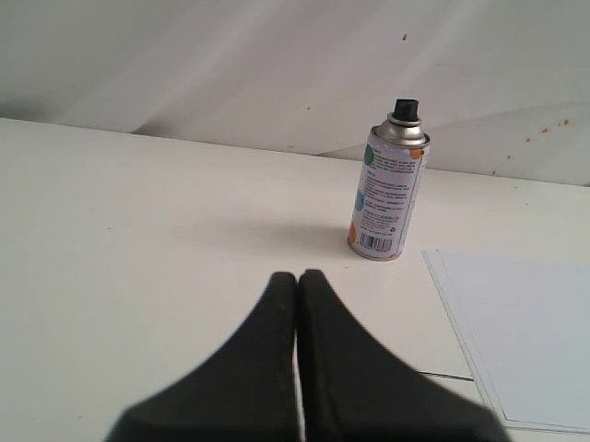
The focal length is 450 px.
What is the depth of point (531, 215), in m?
0.60
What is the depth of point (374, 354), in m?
0.08
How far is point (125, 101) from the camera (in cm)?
69.9
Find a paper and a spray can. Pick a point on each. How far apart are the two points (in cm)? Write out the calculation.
Paper: at (519, 313), depth ≈ 42.7 cm
Spray can: at (396, 151), depth ≈ 42.7 cm
Offset across the image ≈ 19.0 cm
Depth offset = 42.7 - 42.7 = 0.0 cm
Straight-line distance = √(offset across the image² + depth offset²) = √(19.0² + 0.0²) = 19.0 cm
